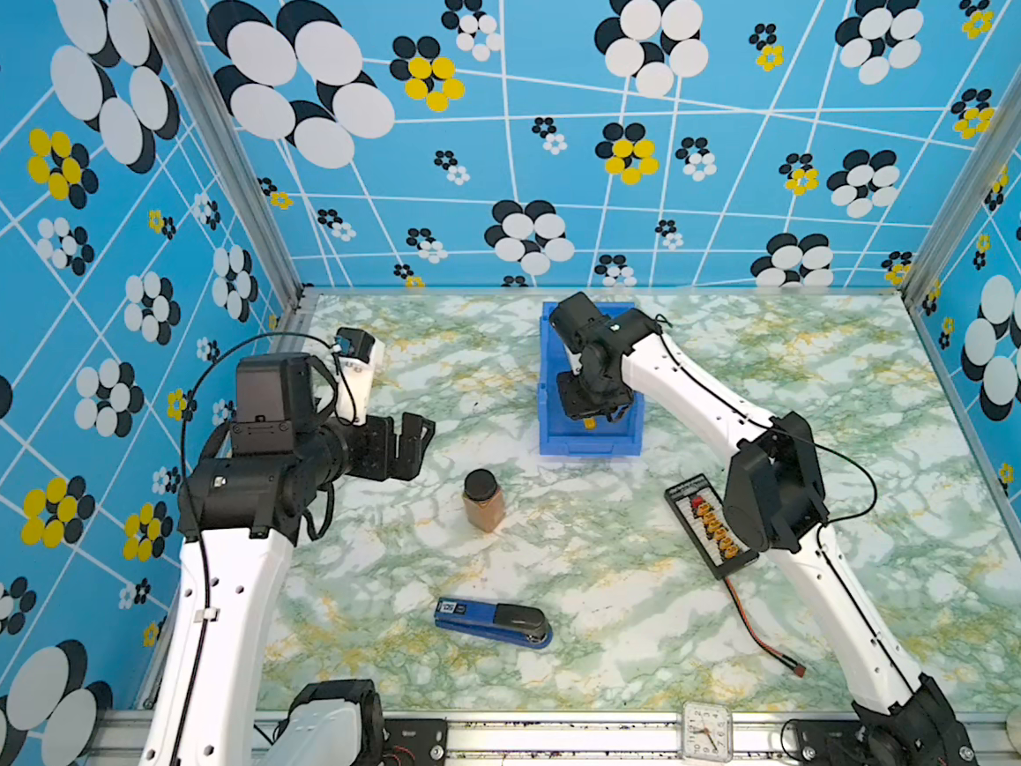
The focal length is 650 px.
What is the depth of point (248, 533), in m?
0.458
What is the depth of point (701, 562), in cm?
89.8
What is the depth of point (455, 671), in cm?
81.4
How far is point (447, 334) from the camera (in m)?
1.164
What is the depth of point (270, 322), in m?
1.211
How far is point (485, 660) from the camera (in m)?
0.824
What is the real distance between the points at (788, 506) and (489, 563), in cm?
43.2
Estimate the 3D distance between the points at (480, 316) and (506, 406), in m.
0.209
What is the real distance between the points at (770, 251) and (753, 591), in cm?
62.0
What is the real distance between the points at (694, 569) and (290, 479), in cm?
59.6
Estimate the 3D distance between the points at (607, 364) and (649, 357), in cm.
5.8
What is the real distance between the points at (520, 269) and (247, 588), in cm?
87.0
